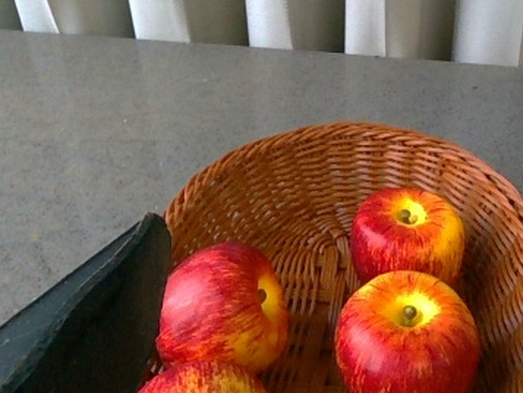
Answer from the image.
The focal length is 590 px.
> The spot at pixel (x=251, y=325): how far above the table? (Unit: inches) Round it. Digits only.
3
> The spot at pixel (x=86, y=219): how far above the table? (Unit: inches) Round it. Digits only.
0
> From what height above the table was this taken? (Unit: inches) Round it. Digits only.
12
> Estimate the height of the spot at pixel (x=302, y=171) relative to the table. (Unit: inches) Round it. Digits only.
2
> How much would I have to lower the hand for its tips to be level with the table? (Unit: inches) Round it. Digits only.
10
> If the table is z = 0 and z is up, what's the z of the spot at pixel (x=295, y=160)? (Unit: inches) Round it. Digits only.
2
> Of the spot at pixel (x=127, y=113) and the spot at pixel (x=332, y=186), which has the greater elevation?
spot at pixel (x=332, y=186)
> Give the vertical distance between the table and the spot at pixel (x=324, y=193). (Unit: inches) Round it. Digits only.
1
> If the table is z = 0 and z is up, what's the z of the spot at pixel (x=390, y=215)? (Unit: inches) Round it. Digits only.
3
